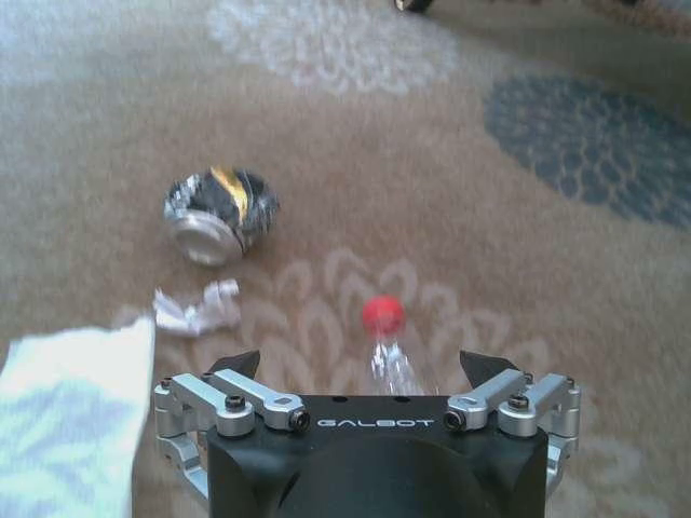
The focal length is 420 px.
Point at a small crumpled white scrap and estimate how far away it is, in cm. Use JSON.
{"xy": [199, 310], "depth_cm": 33.8}
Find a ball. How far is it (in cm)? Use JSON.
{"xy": [218, 212], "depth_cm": 36.0}
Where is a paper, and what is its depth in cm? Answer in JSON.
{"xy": [69, 417], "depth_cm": 26.7}
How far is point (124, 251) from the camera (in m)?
0.377
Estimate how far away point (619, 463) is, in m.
0.307
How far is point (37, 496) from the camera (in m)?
0.238
